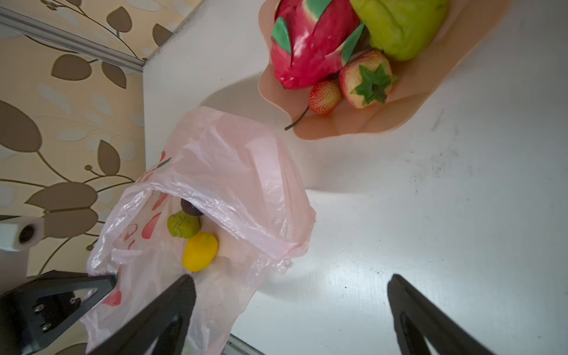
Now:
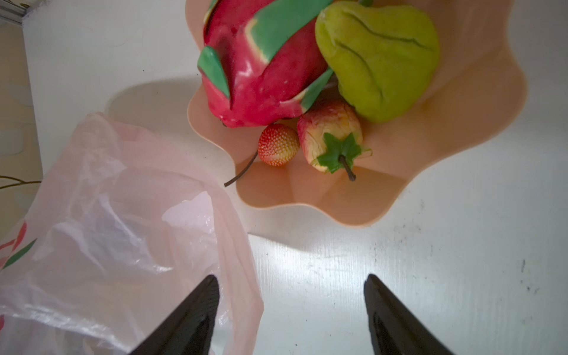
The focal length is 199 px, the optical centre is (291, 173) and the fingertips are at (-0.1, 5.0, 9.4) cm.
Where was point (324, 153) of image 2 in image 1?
[360, 84]
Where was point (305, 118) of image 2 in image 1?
[345, 67]
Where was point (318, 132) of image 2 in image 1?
[354, 69]
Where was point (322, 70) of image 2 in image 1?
[355, 25]
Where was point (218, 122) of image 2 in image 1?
[280, 86]
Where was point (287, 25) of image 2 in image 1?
out of view
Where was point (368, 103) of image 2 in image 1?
[392, 41]
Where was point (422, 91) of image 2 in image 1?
[436, 24]
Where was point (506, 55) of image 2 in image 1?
out of view
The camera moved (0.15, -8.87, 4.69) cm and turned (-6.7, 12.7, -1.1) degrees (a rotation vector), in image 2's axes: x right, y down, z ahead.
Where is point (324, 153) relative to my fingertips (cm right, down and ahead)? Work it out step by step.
In image 1: (360, 84)
Lens distortion: small
Corrected for the turn = (360, 84) rotated by (6.7, -12.7, 1.1) degrees = (318, 61)
Shift in y = 61 - 153 = -92 px
Pixels from centre = 61 - 173 = -112 px
Depth = (focal length × move down - pixels from centre × move ahead) / shift = (199 × (-8.87) - (-112) × 4.69) / (-92) = (-1765.13 - (-525.28)) / (-92) = -1239.85 / (-92) = 13.5 cm
Right of the camera = (x - centre x) × depth / focal length = (324 - 291) × 13.5 / 199 = 2.2 cm
Down from the camera = (y - centre y) × depth / focal length = (153 - 173) × 13.5 / 199 = -1.4 cm
From the fingertips = (right, down, depth) - fingertips = (2.2, -1.4, 13.5) - (-0.1, 5.0, 9.4) = (2.3, -6.4, 4.1) cm
Would closing now pinch that exact spot? no
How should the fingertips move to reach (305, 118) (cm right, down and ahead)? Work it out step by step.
In image 1: (345, 67)
Lens distortion: small, but non-square pixels can throw off triangulation
Depth by eye ≈ 15.8 cm
Right of the camera ≈ 1.2 cm
Down from the camera ≈ -4.0 cm
From the fingertips = (right, down, depth) - fingertips = (1.2, -4.0, 15.8) - (-0.1, 5.0, 9.4) = (1.3, -9.0, 6.4) cm
Would closing now pinch that exact spot? no
